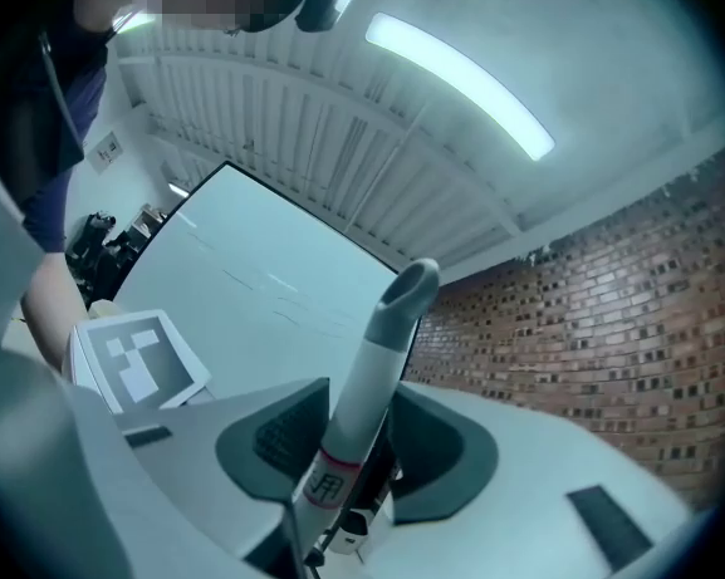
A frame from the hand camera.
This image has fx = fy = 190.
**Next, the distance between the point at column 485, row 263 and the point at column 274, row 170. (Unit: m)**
approx. 2.92 meters

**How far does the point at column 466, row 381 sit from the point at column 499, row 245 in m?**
approx. 1.34 meters

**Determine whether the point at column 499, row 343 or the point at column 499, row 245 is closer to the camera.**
the point at column 499, row 343

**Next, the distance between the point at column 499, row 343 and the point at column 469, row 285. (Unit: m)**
approx. 0.76 meters

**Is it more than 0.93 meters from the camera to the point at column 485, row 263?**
yes

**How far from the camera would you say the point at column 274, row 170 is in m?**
approx. 2.22 meters

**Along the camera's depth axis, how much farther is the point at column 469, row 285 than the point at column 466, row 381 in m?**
approx. 0.52 meters

